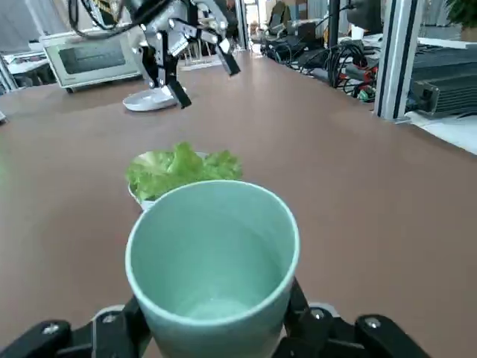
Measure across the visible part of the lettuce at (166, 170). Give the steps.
Actual span ≈ 13.2 cm
Edges: (128, 180), (232, 155)
Span in the image = √((232 − 128)² + (180 − 155)²) = 107 px
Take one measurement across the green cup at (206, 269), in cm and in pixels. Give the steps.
Actual span ≈ 6.0 cm
Edges: (126, 269), (295, 269)
Span in the image = 295 − 126 = 169 px
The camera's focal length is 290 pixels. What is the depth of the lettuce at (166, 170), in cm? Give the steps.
Depth = focal length × actual span / span in the image = 290 × 13.2 / 107 = 35.8 cm
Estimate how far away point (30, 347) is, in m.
0.09
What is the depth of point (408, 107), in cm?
56.0
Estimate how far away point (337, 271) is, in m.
0.27
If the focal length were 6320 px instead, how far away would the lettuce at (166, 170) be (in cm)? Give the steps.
Depth = focal length × actual span / span in the image = 6320 × 13.2 / 107 = 779.7 cm
